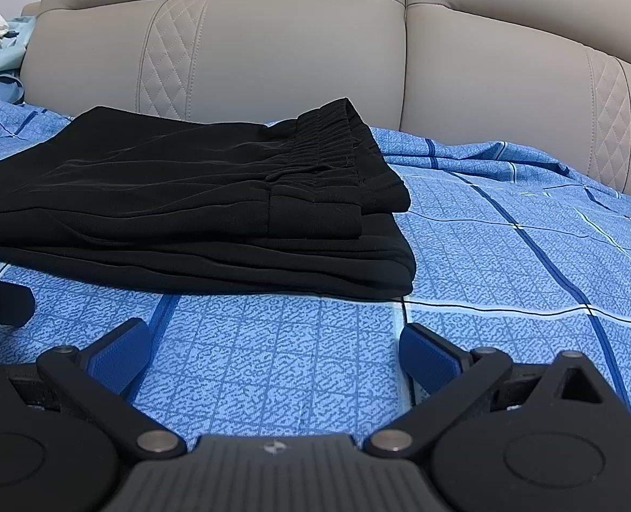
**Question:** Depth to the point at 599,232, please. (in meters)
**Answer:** about 0.280 meters

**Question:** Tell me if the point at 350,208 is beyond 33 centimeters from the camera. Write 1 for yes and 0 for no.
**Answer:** 0

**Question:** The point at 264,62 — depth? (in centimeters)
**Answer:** about 49.0 centimeters

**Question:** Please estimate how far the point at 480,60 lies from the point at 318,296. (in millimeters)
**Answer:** about 483 millimeters

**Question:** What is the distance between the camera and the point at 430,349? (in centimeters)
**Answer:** about 11.0 centimeters

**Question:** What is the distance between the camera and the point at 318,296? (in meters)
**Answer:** about 0.174 meters

